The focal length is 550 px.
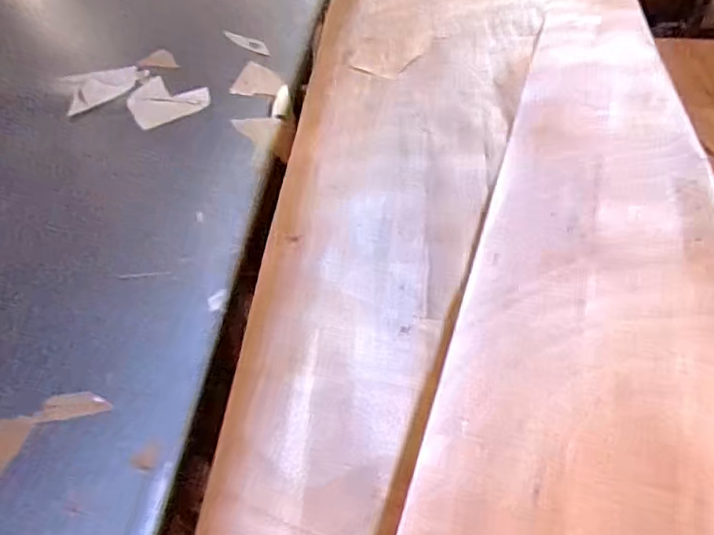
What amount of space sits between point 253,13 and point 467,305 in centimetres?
177.4

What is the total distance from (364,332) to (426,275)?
0.420ft

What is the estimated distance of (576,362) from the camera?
2.103 feet

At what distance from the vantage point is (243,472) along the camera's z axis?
24.40 inches

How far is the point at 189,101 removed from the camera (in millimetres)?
1397

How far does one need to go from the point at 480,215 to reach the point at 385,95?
0.407m

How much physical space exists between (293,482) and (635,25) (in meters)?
1.168

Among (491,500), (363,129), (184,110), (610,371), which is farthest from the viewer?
(184,110)

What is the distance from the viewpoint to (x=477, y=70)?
113.5cm

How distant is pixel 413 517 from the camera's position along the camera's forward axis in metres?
0.563

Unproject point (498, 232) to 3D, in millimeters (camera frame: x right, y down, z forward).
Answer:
(205, -51, 816)

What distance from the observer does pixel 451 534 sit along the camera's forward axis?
54.4 centimetres

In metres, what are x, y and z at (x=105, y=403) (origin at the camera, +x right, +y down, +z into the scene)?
(-0.371, 0.201, 0.798)

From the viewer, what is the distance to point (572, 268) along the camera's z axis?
0.738 m

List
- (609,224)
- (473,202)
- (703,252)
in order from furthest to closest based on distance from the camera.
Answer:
(473,202)
(609,224)
(703,252)

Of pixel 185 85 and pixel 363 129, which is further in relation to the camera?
pixel 185 85

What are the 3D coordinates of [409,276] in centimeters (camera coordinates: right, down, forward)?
(7.3, 1.3, 78.1)

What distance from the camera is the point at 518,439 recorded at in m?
0.596

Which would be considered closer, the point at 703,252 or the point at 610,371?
the point at 610,371

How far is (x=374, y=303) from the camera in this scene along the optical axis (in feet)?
2.462

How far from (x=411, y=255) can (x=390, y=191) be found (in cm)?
14.3

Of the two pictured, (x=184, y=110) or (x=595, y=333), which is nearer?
(x=595, y=333)

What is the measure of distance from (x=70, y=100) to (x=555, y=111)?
107.6cm
